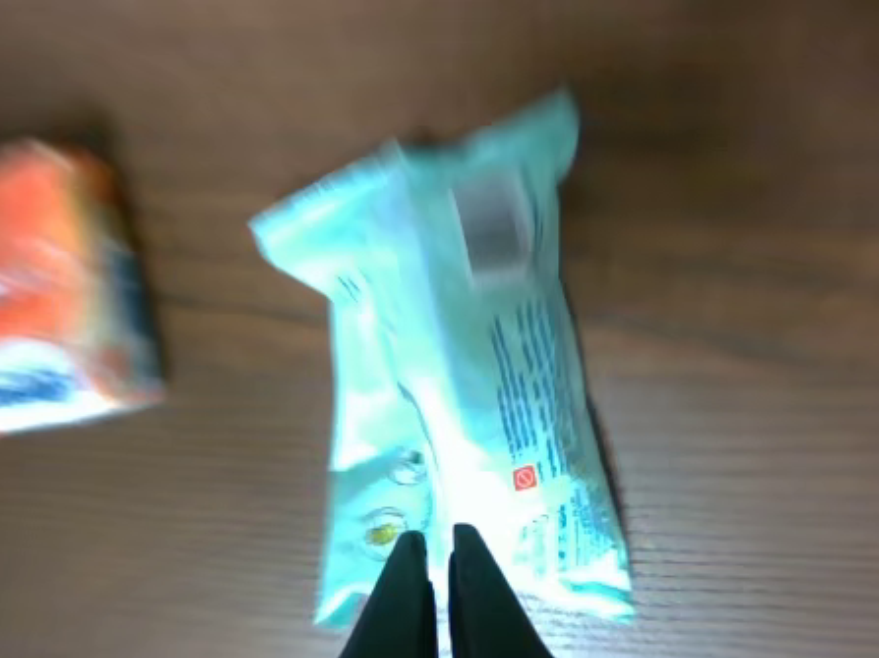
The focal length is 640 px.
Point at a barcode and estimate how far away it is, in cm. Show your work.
Position in the image: (492, 205)
Endpoints: (485, 176), (506, 272)
Size in the image = √((506 − 485)² + (272 − 176)²) = 98 px
True size ≈ 2.4 cm
Depth = focal length × true size ÷ size in the image = 640 × 2.4 ÷ 98 = 15.7 cm
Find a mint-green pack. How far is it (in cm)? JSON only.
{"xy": [417, 236], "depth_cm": 15.8}
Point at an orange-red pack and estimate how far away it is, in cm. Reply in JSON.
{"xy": [24, 275], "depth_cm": 16.4}
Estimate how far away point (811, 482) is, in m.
0.158
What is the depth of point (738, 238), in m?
0.157
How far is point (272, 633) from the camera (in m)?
0.193
